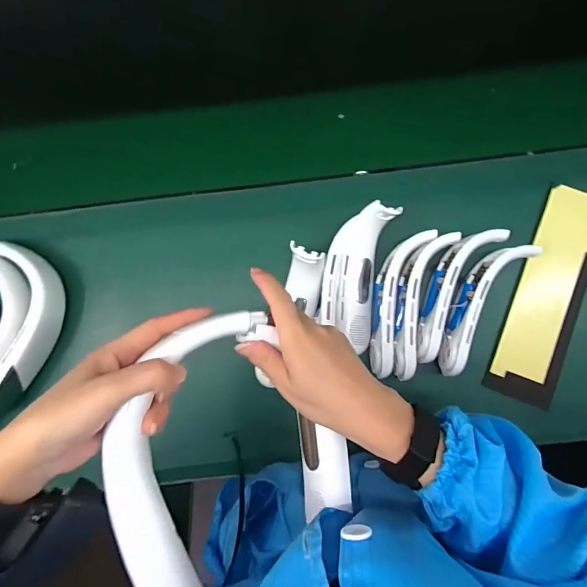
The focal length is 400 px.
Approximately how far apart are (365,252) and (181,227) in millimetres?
271

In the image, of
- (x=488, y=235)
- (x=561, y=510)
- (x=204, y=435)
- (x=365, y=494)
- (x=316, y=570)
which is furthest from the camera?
(x=204, y=435)

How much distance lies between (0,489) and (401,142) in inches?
22.41

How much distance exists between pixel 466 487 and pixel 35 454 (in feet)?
0.90

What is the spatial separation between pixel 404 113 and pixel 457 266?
25.2cm

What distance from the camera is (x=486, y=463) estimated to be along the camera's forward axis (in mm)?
293

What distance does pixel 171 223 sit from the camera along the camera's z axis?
599 mm

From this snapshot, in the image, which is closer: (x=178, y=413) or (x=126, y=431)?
(x=126, y=431)

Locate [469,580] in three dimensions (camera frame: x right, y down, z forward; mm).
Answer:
(104, 165, 237)

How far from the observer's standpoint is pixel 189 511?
2.768 ft

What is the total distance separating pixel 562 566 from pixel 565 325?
0.34m

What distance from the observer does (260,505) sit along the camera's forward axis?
0.50 m

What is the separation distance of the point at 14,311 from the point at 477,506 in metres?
0.59

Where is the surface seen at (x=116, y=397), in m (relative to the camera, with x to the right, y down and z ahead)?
(-0.106, 0.063, 0.273)

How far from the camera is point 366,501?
40.4 centimetres

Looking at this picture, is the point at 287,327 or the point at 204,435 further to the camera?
the point at 204,435

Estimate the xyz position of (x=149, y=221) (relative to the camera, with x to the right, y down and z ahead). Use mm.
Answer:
(-200, -108, 599)

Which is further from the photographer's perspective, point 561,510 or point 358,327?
point 358,327

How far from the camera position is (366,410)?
1.026 feet

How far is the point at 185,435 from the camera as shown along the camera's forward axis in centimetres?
59.4

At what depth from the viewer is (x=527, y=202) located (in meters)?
0.53

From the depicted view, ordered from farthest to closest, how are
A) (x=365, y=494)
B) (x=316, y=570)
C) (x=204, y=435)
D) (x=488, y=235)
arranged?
(x=204, y=435) > (x=488, y=235) > (x=365, y=494) > (x=316, y=570)

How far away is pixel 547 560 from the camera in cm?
26.6
